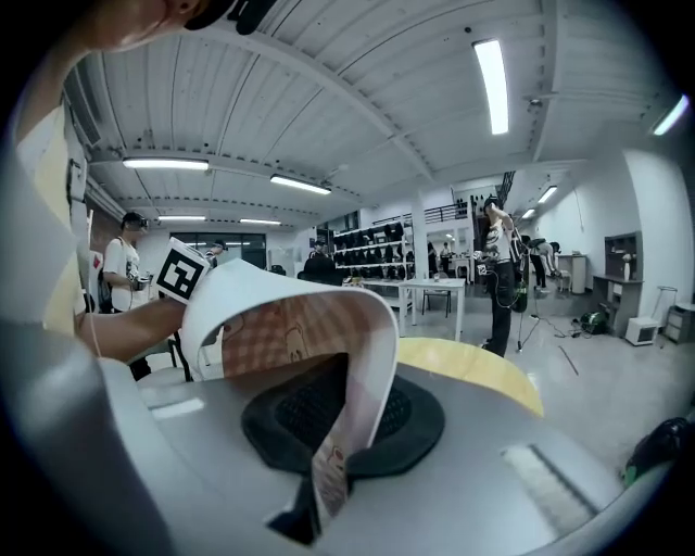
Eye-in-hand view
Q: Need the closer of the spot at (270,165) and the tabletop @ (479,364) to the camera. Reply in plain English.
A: Closer: the tabletop @ (479,364)
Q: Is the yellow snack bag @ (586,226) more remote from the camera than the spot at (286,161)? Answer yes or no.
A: I can't spot any yellow snack bag.
